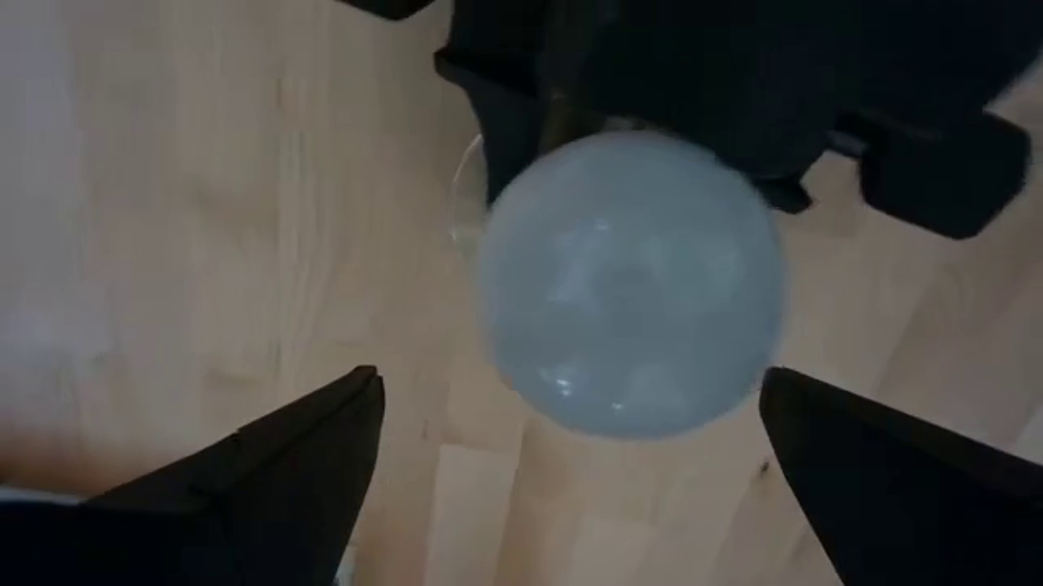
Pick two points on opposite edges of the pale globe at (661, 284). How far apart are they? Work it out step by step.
Actual size ≈ 5.7 cm
Edge pixels: (479, 284), (783, 284)
Size in the image = 783 - 479 = 304 px
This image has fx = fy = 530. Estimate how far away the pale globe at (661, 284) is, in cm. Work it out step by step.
Distance from the camera = focal length · actual size / size in the image = 530 · 5.7 / 304 = 9.9 cm
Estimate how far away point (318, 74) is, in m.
0.212
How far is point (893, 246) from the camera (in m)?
0.236
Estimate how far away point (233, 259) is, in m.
0.243
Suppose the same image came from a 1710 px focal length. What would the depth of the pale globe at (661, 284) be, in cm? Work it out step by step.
Distance from the camera = focal length · actual size / size in the image = 1710 · 5.7 / 304 = 32.1 cm
